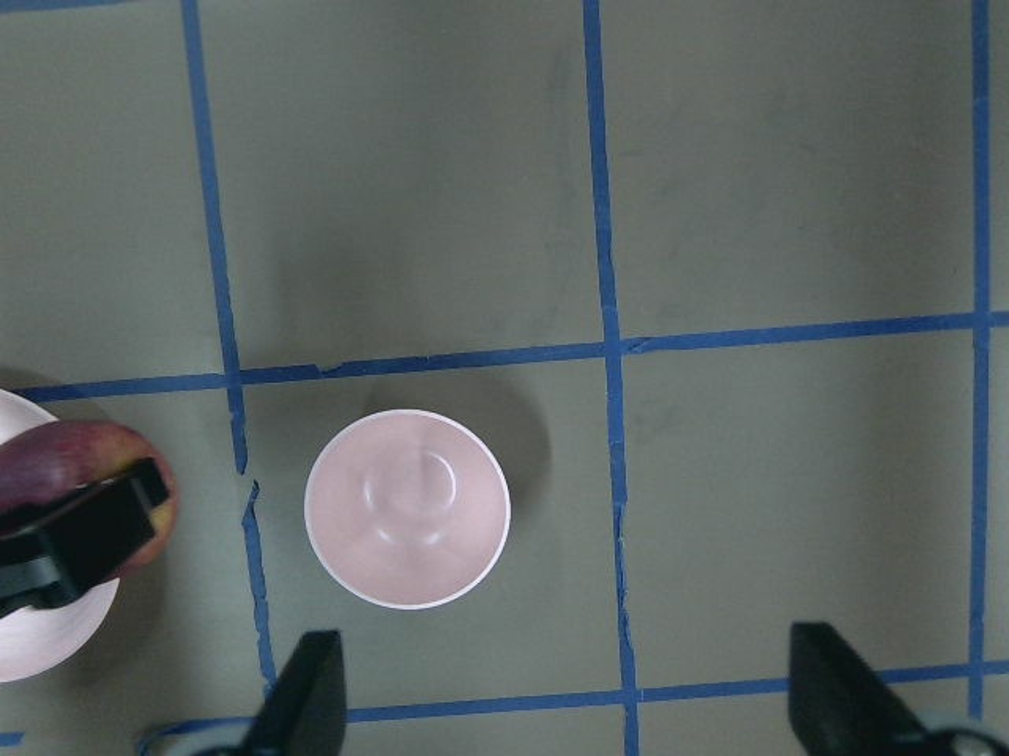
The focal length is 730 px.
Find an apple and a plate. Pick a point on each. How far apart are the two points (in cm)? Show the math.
Apple: pixel (60, 455), depth ≈ 31.4 cm
Plate: pixel (407, 504), depth ≈ 47.3 cm
Gap across the image ≈ 13.7 cm
Depth gap = 47.3 - 31.4 = 15.9 cm
Total distance = √(gap across the image² + depth gap²) = √(13.7² + 15.9²) = 21.0 cm
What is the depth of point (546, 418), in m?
0.469
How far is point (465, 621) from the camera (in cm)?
48.7
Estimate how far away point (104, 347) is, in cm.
46.1
